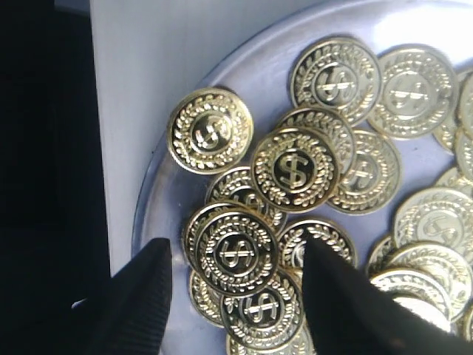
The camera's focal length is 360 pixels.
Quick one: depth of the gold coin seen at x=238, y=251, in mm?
147 mm

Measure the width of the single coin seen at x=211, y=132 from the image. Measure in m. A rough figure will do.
0.03 m

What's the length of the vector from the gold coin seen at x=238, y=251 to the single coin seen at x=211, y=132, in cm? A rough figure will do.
5 cm

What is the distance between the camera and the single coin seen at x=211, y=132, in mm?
141 mm

